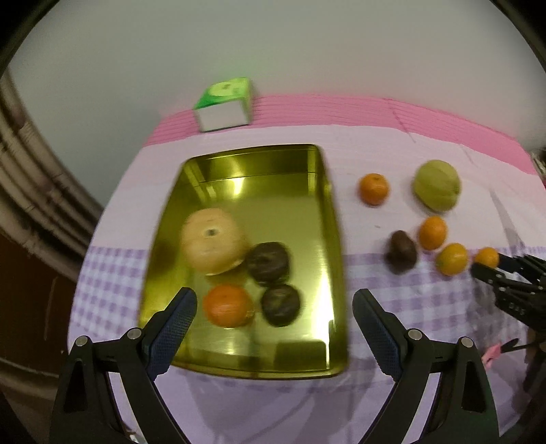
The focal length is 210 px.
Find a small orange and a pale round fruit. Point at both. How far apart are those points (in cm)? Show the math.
Small orange: at (374, 188), depth ≈ 21.6 cm
Pale round fruit: at (215, 245), depth ≈ 17.8 cm
Offset in the image plane ≈ 17.7 cm
Depth offset = 21.6 − 17.8 = 3.8 cm
Distance = √(offset in the image plane² + depth offset²) = √(17.7² + 3.8²) = 18.1 cm
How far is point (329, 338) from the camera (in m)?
0.17
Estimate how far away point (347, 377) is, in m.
0.15
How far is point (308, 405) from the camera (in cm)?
13.8
